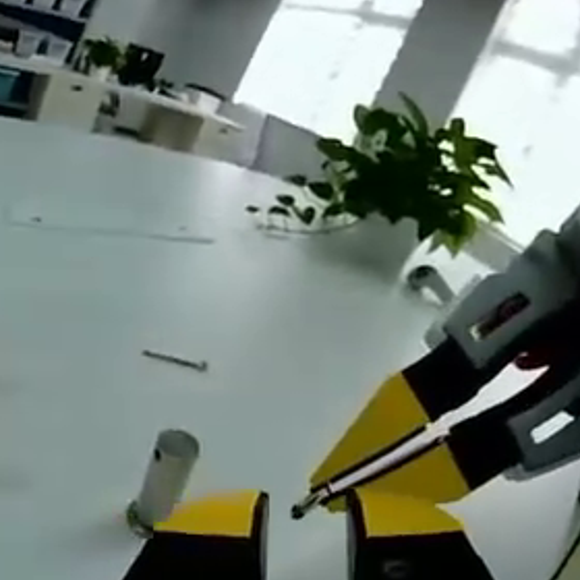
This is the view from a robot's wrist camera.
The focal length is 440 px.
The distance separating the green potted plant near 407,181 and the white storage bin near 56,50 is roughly 4790 mm.
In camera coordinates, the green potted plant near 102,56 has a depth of 2688 mm.
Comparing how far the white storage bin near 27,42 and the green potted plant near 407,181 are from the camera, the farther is the white storage bin.
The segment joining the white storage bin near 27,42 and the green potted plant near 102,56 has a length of 1902 mm.
